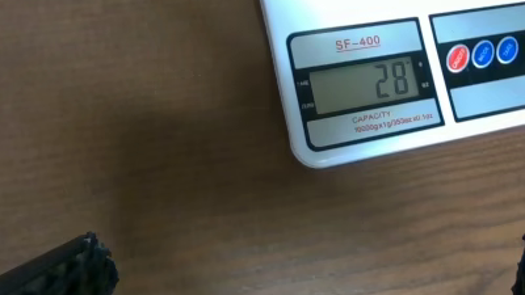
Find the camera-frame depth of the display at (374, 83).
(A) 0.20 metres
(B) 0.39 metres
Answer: (A) 0.20 metres
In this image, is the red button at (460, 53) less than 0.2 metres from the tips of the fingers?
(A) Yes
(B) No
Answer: (A) Yes
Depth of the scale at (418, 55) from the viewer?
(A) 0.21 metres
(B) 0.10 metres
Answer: (A) 0.21 metres
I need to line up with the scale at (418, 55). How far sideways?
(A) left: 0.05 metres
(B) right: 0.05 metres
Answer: (B) right: 0.05 metres
